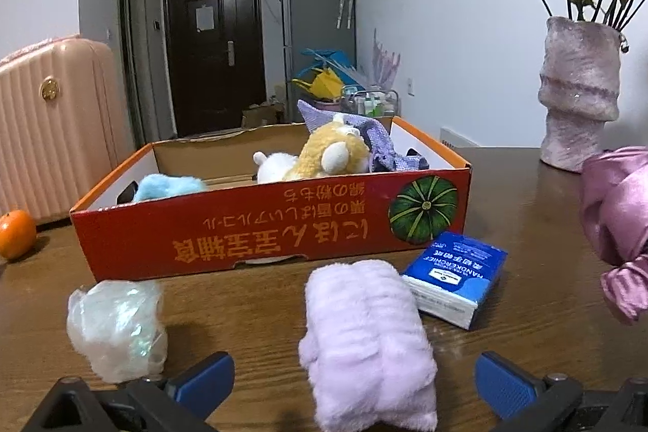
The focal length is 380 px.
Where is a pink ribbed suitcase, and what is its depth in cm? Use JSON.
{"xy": [58, 120], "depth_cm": 31.9}
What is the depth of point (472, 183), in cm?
44.8
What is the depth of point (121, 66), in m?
2.436
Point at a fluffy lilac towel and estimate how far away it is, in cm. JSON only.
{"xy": [364, 351], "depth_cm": 14.2}
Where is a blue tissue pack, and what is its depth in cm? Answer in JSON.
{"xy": [452, 278], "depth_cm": 23.0}
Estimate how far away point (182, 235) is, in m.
0.264
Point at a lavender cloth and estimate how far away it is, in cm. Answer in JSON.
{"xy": [630, 186], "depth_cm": 13.1}
